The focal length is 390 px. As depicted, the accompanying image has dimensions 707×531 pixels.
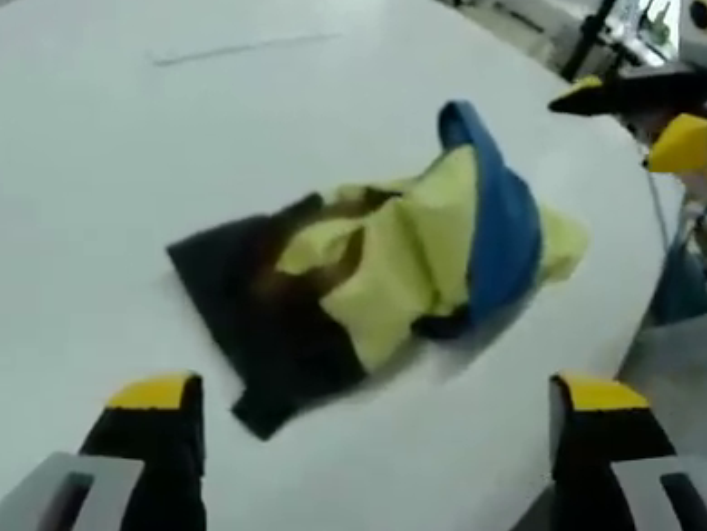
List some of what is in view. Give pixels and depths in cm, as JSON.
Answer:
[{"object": "crumpled garment", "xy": [387, 267], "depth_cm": 21.9}]

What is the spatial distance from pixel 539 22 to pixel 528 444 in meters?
5.23

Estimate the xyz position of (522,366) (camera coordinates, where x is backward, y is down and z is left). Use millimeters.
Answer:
(-263, 79, -125)

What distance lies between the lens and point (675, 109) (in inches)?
7.69

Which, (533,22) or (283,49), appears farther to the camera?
(533,22)

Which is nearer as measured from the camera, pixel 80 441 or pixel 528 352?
pixel 80 441

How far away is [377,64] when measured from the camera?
0.49 m

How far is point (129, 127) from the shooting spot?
1.039 ft

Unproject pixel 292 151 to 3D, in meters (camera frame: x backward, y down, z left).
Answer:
(-0.343, -0.105, 0.057)

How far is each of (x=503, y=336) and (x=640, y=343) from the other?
176 mm

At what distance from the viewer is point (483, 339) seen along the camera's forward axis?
270mm

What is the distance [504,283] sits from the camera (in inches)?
9.87

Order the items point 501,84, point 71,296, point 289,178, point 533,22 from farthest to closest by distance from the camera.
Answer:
point 533,22 → point 501,84 → point 289,178 → point 71,296

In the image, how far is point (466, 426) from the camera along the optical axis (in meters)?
0.23

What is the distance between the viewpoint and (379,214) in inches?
9.09

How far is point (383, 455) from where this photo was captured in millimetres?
210

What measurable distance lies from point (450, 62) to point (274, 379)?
565 mm

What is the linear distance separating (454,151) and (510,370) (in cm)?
16.7
